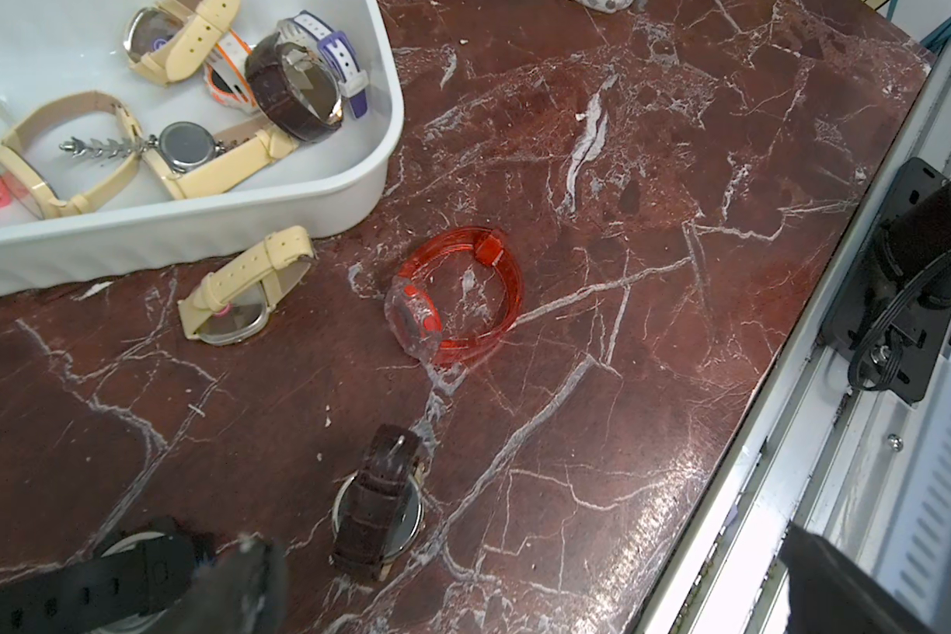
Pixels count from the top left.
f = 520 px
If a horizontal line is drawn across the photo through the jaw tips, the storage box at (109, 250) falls above it.
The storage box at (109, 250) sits 24.6 centimetres from the gripper's fingertips.
